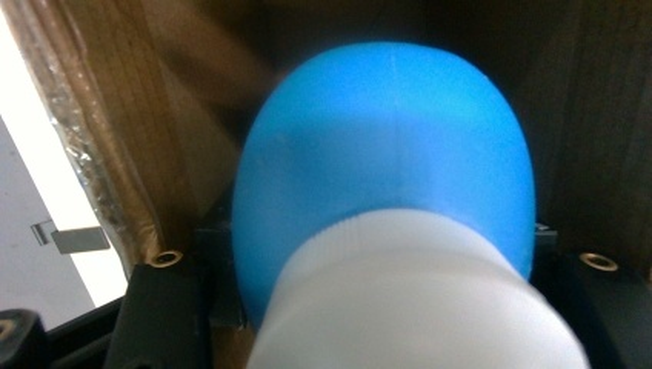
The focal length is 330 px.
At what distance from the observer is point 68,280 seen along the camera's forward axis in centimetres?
31.3

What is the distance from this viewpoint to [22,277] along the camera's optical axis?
318mm

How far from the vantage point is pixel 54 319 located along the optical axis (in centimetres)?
33.4

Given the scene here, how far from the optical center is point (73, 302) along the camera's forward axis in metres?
0.322

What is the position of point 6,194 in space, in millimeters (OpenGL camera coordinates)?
(-278, -8, -288)

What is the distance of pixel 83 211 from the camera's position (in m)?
0.264

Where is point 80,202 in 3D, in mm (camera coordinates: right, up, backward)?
(-194, -14, -261)

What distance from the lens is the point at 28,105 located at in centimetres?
23.6

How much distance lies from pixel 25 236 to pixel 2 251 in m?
0.030

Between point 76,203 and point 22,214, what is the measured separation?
78 mm

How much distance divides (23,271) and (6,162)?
0.111 metres

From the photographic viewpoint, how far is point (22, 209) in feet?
0.957

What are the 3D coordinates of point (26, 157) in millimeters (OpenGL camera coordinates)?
(-229, 21, -253)

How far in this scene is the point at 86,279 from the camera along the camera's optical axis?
292 mm

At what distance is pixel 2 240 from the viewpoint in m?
0.304
